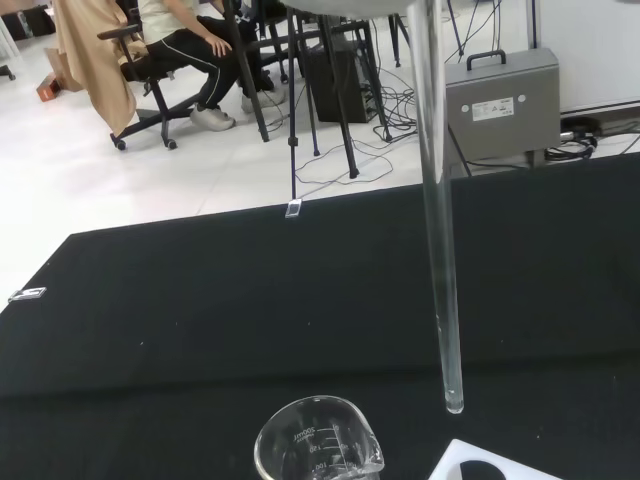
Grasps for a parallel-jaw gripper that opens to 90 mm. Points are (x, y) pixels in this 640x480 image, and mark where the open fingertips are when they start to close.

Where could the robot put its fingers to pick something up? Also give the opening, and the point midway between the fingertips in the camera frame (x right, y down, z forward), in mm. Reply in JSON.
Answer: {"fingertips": [[400, 311], [489, 283]], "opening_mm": 60, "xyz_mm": [78, 36, 387]}

